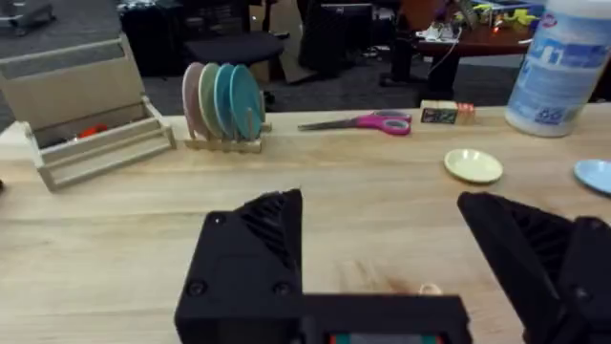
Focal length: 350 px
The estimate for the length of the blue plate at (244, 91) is 109 millimeters.
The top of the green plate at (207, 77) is 125 millimeters above the table.
